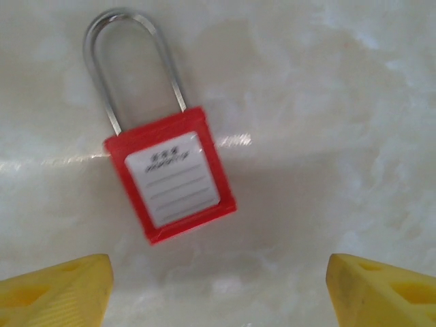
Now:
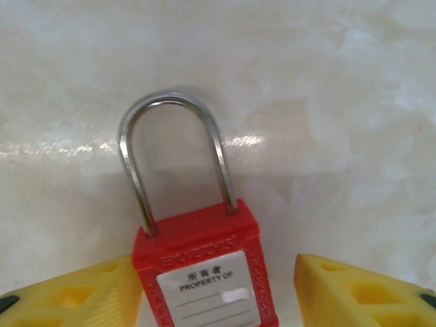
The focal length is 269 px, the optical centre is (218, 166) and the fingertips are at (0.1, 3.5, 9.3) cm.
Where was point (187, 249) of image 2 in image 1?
[148, 132]
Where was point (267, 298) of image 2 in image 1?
[220, 176]
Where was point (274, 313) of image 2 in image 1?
[230, 194]
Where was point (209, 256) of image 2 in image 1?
[167, 137]
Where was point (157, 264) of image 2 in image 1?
[125, 147]
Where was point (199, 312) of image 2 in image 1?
[165, 190]
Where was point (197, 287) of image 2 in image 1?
[161, 167]
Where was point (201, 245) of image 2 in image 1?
[160, 128]
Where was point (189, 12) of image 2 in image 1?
out of view
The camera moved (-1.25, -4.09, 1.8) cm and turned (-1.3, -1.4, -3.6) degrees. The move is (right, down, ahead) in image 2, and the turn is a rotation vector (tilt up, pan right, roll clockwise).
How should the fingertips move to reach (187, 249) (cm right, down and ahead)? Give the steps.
Match in image 1: (148, 132)
Lens distortion: small
Corrected for the turn = (148, 132) rotated by (1.3, 1.4, 3.6) degrees = (157, 122)
Shift in y = 122 − 249 = -127 px
Pixels from centre = 122 − 166 = -44 px
Depth = (focal length × move down − pixels from centre × move ahead) / shift = (269 × (-4.09) − (-44) × 1.8) / (-127) = (-1100.21 − (-79.2)) / (-127) = -1021.01 / (-127) = 8.0 cm
Right of the camera = (x − centre x) × depth / focal length = (187 − 218) × 8.0 / 269 = -0.9 cm
Down from the camera = (y − centre y) × depth / focal length = (249 − 166) × 8.0 / 269 = 2.5 cm
Offset = (right, down, depth) − fingertips = (-0.9, 2.5, 8.0) − (0.1, 3.5, 9.3) = (-1.0, -1.0, -1.3) cm
Would the fingertips close on that exact spot? maybe
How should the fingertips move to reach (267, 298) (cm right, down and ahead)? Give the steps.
Match in image 1: (220, 176)
Lens distortion: small
Corrected for the turn = (220, 176) rotated by (1.3, 1.4, 3.6) degrees = (226, 170)
Shift in y = 170 − 298 = -128 px
Pixels from centre = 170 − 166 = 4 px
Depth = (focal length × move down − pixels from centre × move ahead) / shift = (269 × (-4.09) − 4 × 1.8) / (-128) = (-1100.21 − 7.2) / (-128) = -1107.41 / (-128) = 8.7 cm
Right of the camera = (x − centre x) × depth / focal length = (267 − 218) × 8.7 / 269 = 1.6 cm
Down from the camera = (y − centre y) × depth / focal length = (298 − 166) × 8.7 / 269 = 4.3 cm
Offset = (right, down, depth) − fingertips = (1.6, 4.3, 8.7) − (0.1, 3.5, 9.3) = (1.5, 0.8, -0.6) cm
Would the fingertips close on that exact spot? yes
